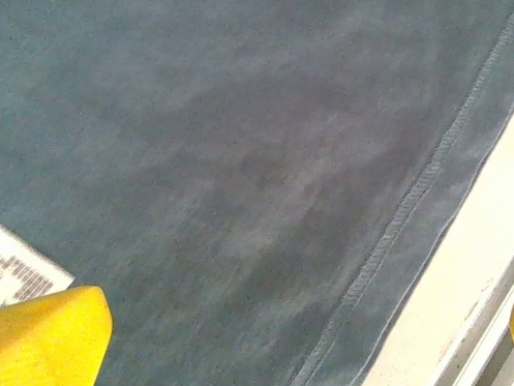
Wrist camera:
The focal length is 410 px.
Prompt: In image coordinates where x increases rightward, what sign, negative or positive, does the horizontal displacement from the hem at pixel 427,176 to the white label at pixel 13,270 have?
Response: Negative.

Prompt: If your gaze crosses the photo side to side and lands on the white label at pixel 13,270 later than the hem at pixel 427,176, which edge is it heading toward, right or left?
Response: Left.

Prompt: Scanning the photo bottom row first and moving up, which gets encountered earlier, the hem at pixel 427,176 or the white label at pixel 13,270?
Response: The white label.

